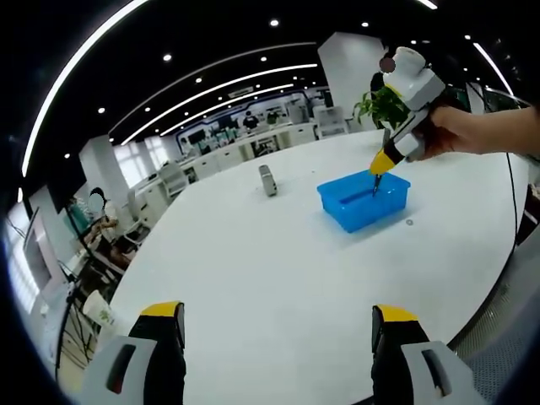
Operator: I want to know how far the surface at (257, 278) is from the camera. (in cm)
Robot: 27.0
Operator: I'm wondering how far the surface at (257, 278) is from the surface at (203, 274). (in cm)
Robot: 11.8
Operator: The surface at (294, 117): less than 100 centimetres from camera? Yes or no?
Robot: no
